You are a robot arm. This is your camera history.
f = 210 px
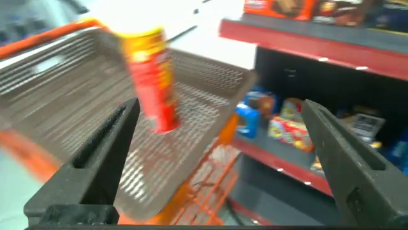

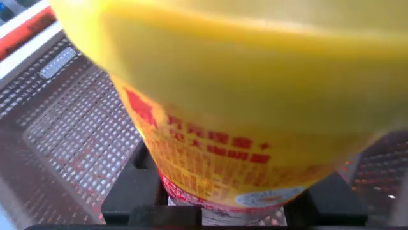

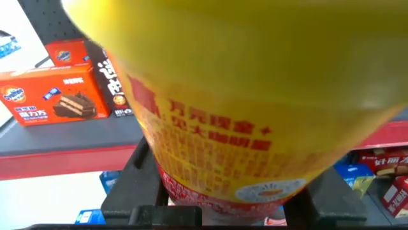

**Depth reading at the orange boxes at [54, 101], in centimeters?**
37.3

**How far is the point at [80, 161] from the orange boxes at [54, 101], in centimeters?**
12.2

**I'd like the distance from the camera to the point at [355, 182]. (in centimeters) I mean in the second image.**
25.6

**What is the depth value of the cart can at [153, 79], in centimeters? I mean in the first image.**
32.3

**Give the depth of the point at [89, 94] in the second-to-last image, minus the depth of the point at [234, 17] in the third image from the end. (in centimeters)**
-13.6

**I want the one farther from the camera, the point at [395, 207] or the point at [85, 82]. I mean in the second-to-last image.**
point at [85, 82]

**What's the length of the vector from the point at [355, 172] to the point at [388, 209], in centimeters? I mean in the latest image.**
18.4

